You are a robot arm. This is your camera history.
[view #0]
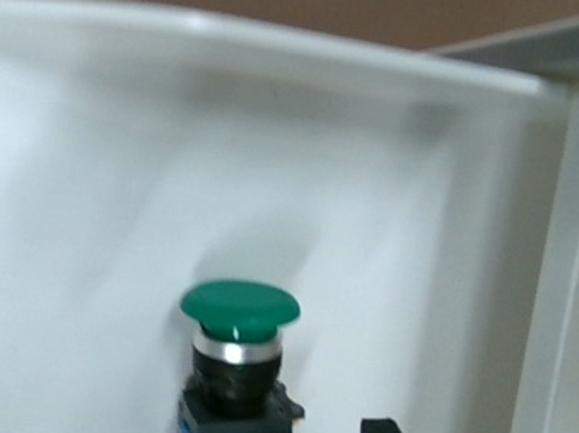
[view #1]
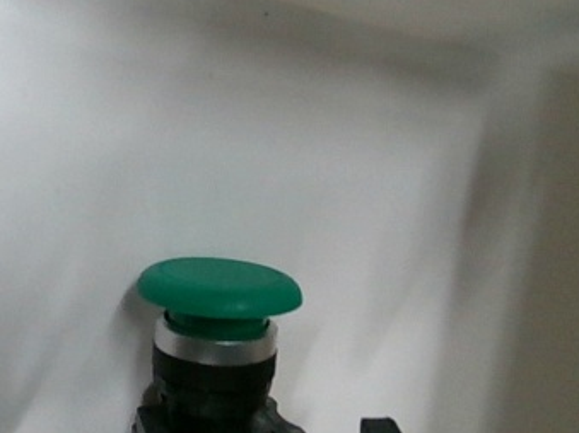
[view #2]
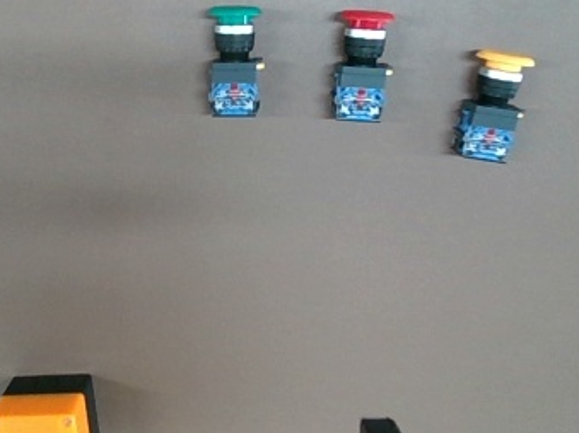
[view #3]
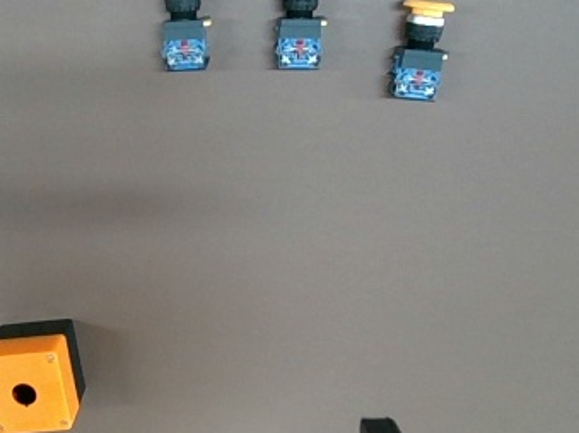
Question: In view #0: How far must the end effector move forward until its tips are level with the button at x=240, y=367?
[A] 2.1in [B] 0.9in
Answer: A

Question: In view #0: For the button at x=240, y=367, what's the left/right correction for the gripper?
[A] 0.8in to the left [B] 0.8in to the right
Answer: B

